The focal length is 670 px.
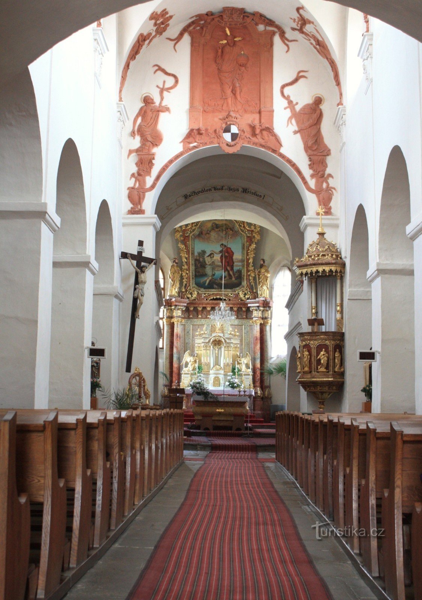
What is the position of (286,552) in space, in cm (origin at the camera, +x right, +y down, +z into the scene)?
(46, 154, 407)

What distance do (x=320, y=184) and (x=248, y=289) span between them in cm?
1129

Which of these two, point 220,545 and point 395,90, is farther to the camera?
point 395,90

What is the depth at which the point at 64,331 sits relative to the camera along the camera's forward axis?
9516 millimetres

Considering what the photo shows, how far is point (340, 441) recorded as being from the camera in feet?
14.3

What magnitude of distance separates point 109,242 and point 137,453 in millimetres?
7424

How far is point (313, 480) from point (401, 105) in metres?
4.73

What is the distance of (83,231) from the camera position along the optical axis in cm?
974

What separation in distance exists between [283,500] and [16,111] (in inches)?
187

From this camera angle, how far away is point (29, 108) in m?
6.94

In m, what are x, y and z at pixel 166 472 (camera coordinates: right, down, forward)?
(-0.53, 2.05, 7.93)

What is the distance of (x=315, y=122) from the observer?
1380cm

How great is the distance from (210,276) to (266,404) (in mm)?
5232

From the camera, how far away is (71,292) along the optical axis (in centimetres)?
957

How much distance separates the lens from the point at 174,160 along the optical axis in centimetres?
1396

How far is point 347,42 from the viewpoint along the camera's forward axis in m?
12.3

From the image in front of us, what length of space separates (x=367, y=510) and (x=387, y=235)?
21.1 feet

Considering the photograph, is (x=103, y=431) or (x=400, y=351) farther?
(x=400, y=351)

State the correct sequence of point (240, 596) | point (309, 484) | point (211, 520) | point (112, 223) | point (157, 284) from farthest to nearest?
1. point (157, 284)
2. point (112, 223)
3. point (309, 484)
4. point (211, 520)
5. point (240, 596)

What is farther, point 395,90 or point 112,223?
point 112,223

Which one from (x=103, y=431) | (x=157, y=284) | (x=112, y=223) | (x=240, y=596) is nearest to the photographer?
(x=240, y=596)

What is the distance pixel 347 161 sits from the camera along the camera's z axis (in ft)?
41.5

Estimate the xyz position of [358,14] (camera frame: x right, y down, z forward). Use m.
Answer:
(2.53, -4.89, 11.41)
